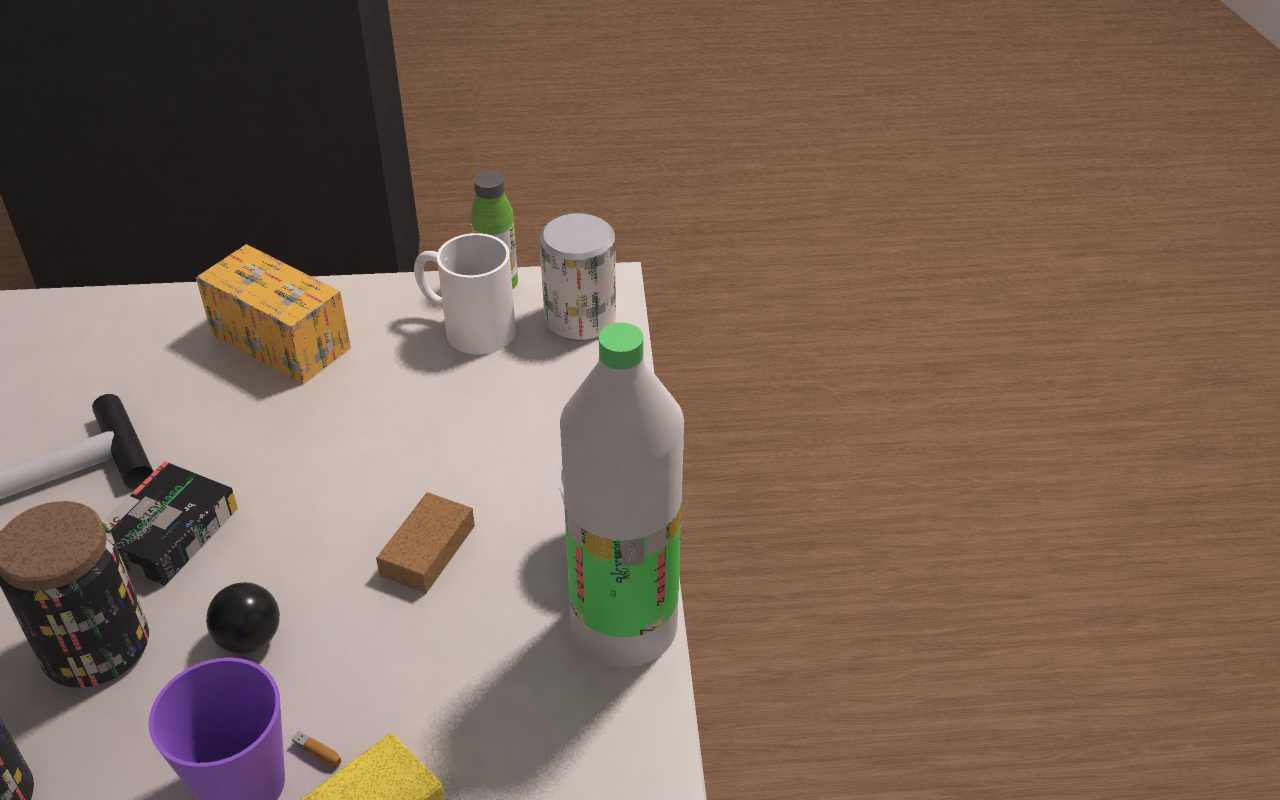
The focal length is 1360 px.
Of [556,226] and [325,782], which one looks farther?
[556,226]

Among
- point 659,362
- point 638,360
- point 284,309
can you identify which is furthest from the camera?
point 659,362

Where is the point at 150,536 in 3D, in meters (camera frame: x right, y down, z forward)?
(-0.415, 0.116, 1.155)

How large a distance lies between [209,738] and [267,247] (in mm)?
1673

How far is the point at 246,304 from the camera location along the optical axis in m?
1.31

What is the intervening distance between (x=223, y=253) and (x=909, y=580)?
1.39 metres

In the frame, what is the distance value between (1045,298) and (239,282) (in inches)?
79.01

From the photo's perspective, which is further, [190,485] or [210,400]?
[210,400]

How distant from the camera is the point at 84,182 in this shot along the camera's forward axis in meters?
2.42

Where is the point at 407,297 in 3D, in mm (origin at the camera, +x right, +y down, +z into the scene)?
(-245, -108, 1434)

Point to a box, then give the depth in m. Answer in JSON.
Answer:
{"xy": [274, 313], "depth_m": 1.298}

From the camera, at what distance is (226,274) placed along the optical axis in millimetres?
1341

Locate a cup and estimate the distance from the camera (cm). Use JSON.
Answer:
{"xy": [221, 728], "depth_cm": 101.4}

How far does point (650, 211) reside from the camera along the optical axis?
3125mm

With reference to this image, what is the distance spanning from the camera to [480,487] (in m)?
1.24

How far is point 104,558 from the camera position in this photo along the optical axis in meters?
1.02

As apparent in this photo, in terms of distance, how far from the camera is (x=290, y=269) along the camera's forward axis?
4.420 ft

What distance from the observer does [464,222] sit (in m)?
3.09

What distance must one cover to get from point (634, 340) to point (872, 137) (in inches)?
101.69
